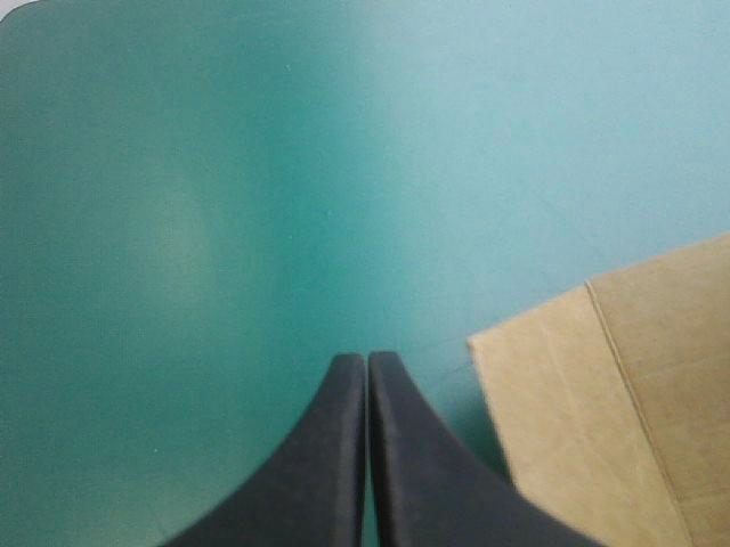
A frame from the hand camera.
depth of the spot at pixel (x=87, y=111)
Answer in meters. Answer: 0.429
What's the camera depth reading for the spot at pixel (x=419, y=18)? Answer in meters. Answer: 0.428
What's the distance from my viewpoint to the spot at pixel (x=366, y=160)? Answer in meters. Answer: 0.385
